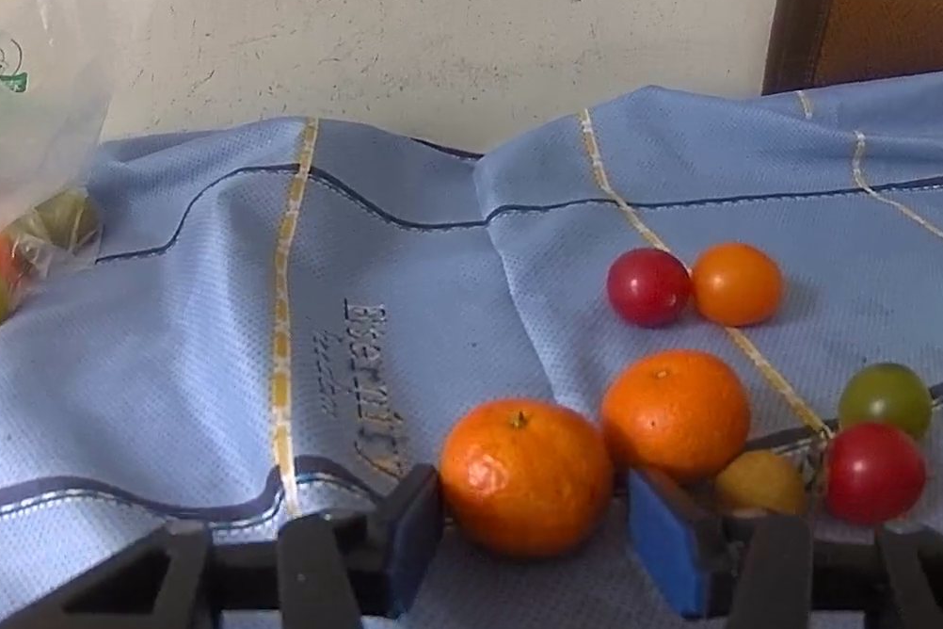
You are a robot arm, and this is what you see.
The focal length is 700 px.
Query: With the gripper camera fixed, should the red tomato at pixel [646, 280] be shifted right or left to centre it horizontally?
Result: Left.
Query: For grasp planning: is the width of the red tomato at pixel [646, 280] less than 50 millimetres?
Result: Yes.
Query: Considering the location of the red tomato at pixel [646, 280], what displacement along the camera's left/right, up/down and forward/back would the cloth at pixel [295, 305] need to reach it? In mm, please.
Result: 111 millimetres right, 8 millimetres up, 16 millimetres forward.
